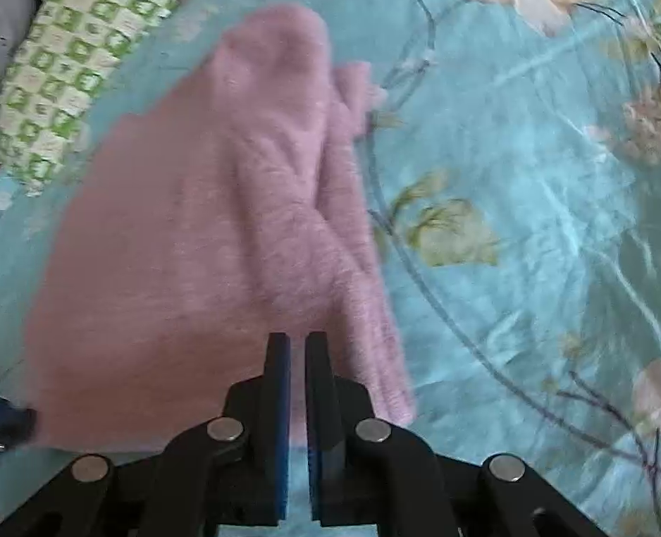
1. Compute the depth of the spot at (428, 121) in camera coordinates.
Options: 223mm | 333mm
223mm
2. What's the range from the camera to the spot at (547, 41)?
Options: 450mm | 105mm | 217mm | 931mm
217mm
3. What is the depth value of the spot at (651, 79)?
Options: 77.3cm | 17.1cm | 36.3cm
17.1cm
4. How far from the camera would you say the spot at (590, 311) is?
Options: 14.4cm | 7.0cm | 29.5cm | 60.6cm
14.4cm
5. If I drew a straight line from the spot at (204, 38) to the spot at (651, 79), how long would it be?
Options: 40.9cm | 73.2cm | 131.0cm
40.9cm
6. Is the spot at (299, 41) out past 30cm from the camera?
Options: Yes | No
No
